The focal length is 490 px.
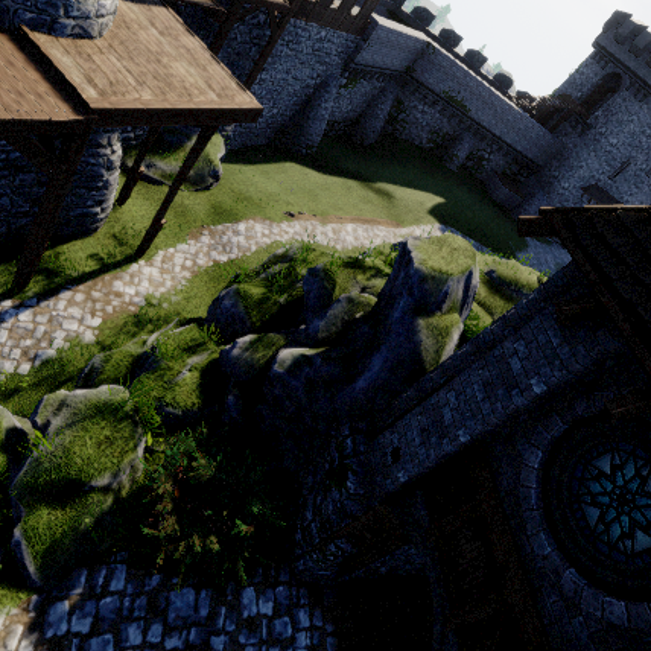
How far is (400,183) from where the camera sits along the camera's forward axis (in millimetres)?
32718

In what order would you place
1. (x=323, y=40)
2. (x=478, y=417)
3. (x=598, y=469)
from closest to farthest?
(x=598, y=469) → (x=478, y=417) → (x=323, y=40)

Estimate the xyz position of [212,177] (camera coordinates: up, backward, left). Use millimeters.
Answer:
(6353, -20452, 4700)

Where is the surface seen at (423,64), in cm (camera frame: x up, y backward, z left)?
(1892, -3261, -711)

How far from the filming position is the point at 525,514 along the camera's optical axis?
6626 millimetres

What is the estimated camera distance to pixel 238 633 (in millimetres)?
8797

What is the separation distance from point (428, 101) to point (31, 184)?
3082 centimetres

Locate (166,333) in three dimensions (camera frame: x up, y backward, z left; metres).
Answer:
(-0.10, -11.60, 3.55)

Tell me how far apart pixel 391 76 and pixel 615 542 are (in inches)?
1312

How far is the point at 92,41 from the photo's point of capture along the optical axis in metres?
10.5

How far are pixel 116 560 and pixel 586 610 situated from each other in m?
6.93

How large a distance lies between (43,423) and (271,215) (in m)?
13.5

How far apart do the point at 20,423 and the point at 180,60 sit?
9070mm

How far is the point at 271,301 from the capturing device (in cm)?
1237

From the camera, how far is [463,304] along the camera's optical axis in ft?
36.2

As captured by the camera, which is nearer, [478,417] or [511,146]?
[478,417]

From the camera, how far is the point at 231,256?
58.6 feet

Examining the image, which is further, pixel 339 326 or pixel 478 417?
pixel 339 326

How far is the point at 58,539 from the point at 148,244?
906 centimetres

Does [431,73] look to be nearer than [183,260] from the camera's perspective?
No

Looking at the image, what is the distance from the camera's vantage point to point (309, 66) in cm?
2503

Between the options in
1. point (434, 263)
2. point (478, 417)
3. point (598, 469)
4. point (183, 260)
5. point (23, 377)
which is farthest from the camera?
point (183, 260)

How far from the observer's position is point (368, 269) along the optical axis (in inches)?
493
